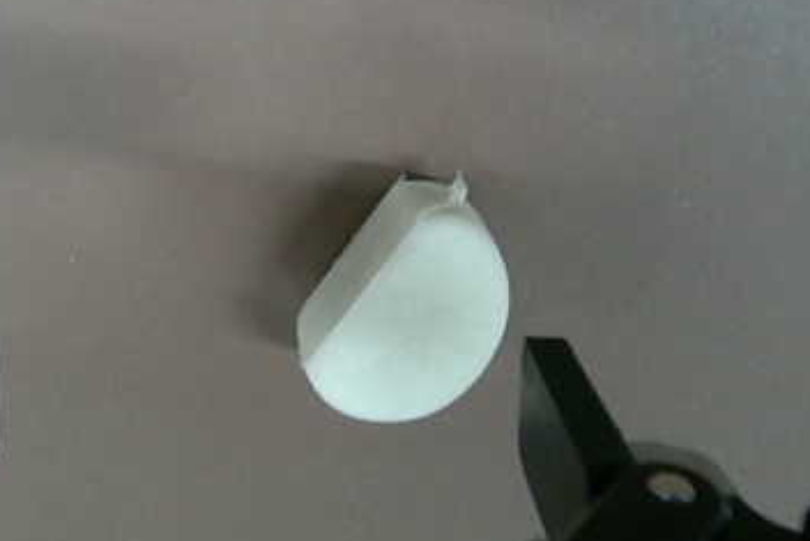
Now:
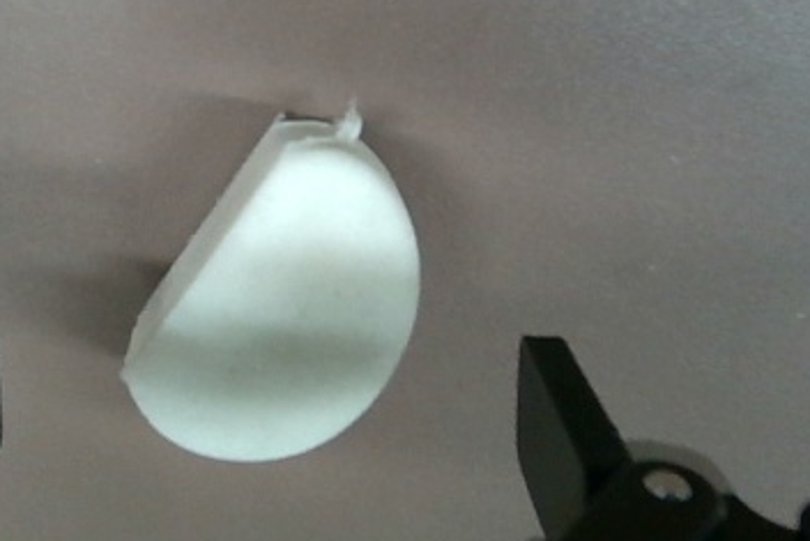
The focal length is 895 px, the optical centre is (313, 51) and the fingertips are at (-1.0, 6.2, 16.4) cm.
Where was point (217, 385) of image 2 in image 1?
[368, 372]
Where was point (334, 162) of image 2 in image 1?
[449, 224]
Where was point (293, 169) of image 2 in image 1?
[422, 231]
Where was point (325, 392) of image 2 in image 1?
[443, 377]
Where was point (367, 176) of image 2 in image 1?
[472, 232]
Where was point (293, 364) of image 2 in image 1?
[421, 359]
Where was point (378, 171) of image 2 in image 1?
[480, 227]
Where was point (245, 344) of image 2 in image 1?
[388, 346]
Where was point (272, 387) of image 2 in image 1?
[407, 374]
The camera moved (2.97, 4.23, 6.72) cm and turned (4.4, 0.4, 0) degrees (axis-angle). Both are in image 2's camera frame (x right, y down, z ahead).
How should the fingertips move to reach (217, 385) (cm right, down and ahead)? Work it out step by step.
Same point in image 1: (368, 372)
Lens distortion: small
With the camera's turn undone = (368, 372) rotated by (-4.4, -0.4, 0) degrees = (363, 452)
Disparity in x = 363 − 217 = 146 px
Pixels from centre = 363 − 313 = 50 px
Depth = (focal length × move right − pixels from centre × move ahead) / disparity = (895 × 2.97 − 50 × 6.72) / 146 = (2658.15 − 336) / 146 = 2322.15 / 146 = 15.9 cm
Right of the camera = (x − centre x) × depth / focal length = (217 − 313) × 15.9 / 895 = -1.7 cm
Down from the camera = (y − centre y) × depth / focal length = (385 − 51) × 15.9 / 895 = 5.9 cm
From the fingertips = (right, down, depth) − fingertips = (-1.7, 5.9, 15.9) − (-1.0, 6.2, 16.4) = (-0.7, -0.3, -0.5) cm
If I closed now, would that point be between the fingertips? yes
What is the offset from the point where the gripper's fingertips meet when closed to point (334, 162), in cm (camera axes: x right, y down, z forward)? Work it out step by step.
Same point in image 1: (449, 224)
Lens distortion: small
With the camera's turn undone = (449, 224) rotated by (-4.4, -0.4, 0) degrees = (445, 296)
Disparity in y = 296 − 162 = 134 px
Pixels from centre = 296 − 51 = 245 px
Depth = (focal length × move down − pixels from centre × move ahead) / disparity = (895 × 4.23 − 245 × 6.72) / 134 = (3785.85 − 1646.4) / 134 = 2139.45 / 134 = 16.0 cm
Right of the camera = (x − centre x) × depth / focal length = (334 − 313) × 16.0 / 895 = 0.4 cm
Down from the camera = (y − centre y) × depth / focal length = (162 − 51) × 16.0 / 895 = 2.0 cm
From the fingertips = (right, down, depth) − fingertips = (0.4, 2.0, 16.0) − (-1.0, 6.2, 16.4) = (1.4, -4.2, -0.4) cm
If I closed now, would that point be between the fingertips? no
